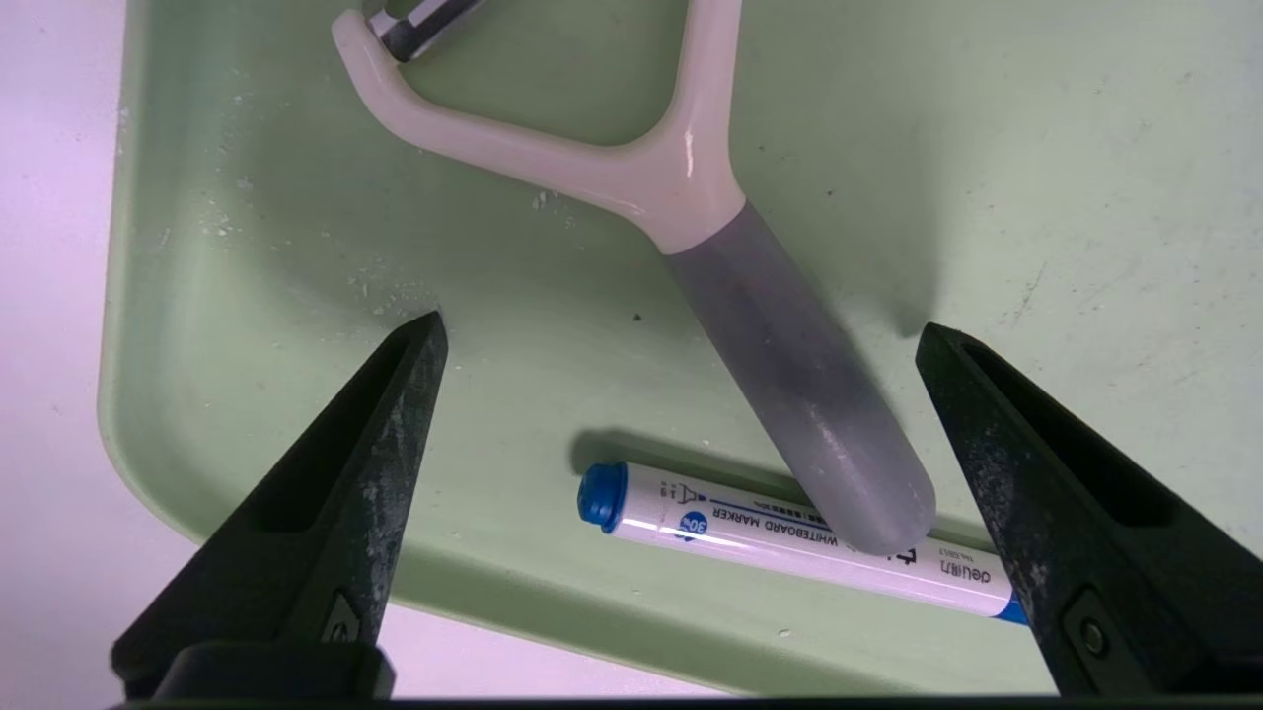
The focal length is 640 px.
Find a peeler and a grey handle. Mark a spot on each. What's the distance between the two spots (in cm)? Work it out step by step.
Peeler: at (659, 178), depth ~ 10.1 cm
Grey handle: at (782, 346), depth ~ 11.2 cm
Difference across the image ~ 3.4 cm
Depth difference = 11.2 - 10.1 = 1.1 cm
Straight-line distance = sqrt(difference across the image**2 + depth difference**2) = sqrt(3.4**2 + 1.1**2) = 3.6 cm
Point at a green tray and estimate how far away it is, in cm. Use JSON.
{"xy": [998, 151], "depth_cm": 11.5}
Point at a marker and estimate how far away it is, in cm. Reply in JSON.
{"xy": [659, 509], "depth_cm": 13.4}
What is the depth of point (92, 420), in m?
0.137
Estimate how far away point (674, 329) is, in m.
0.130
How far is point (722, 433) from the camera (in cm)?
14.4
